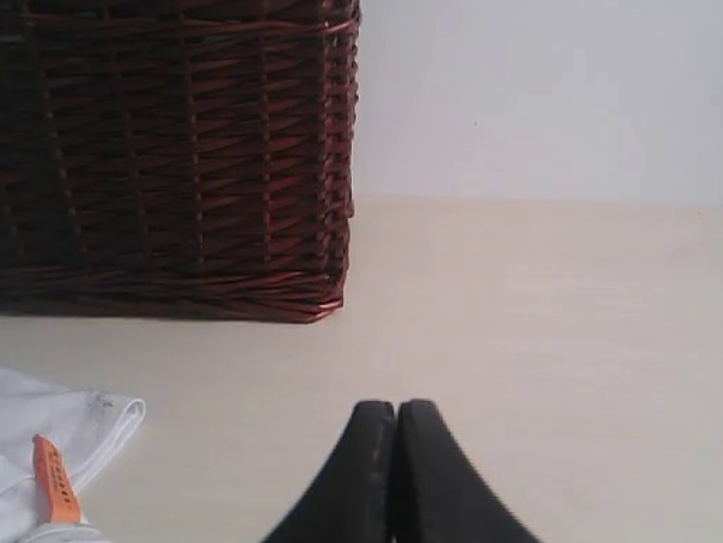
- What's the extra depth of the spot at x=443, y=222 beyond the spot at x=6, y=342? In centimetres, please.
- 18.7 cm.
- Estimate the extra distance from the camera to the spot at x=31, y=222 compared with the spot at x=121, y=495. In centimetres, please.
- 11.2 cm.
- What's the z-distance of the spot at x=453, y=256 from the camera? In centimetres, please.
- 59.8 cm.
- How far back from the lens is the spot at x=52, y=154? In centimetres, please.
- 44.5 cm.
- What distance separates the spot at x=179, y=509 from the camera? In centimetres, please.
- 35.4 cm.
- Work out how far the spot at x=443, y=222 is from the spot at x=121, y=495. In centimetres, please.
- 39.2 cm.
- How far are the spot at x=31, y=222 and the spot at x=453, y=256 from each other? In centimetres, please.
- 32.4 cm.
